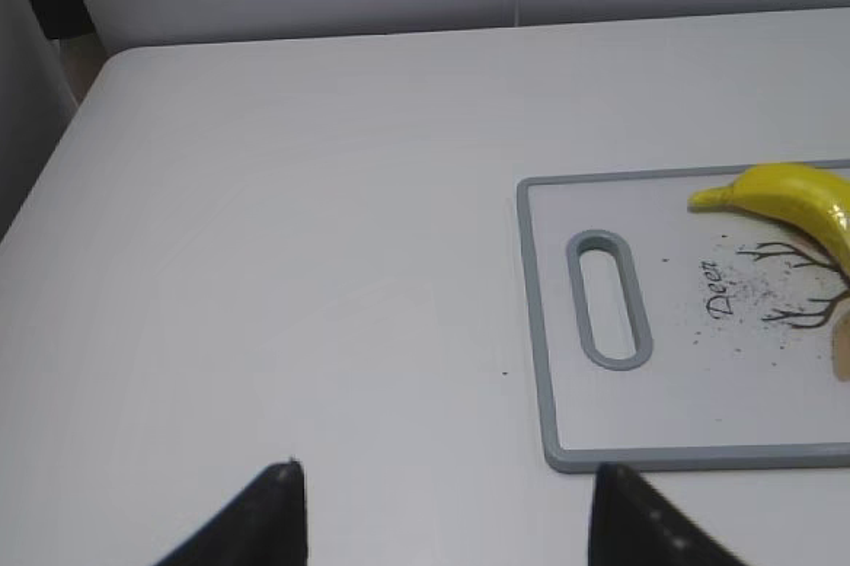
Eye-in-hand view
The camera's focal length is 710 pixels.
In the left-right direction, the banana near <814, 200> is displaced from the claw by 22cm to the right.
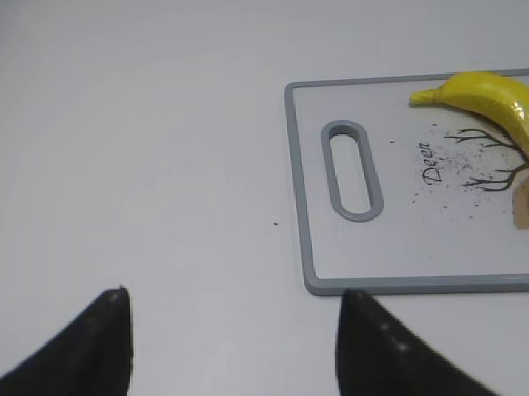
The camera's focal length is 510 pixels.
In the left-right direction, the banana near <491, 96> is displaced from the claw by 22cm to the right.
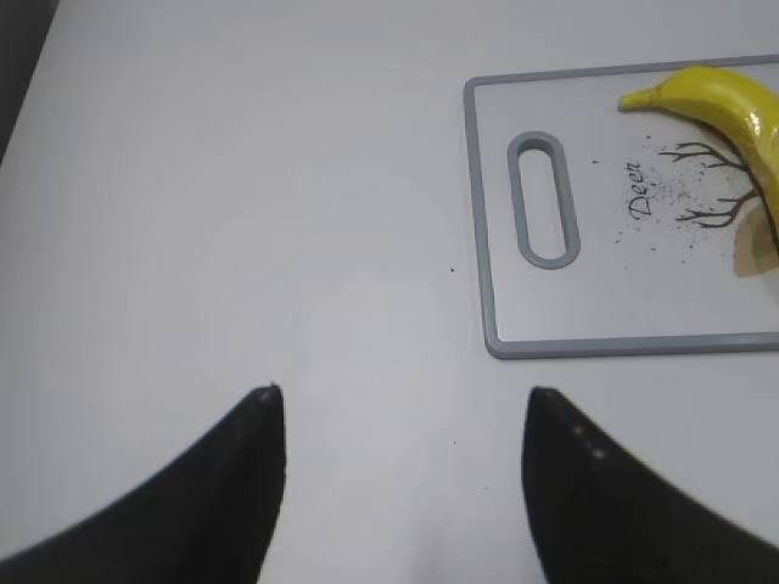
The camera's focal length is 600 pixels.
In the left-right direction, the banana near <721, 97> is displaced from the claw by 21cm to the right.
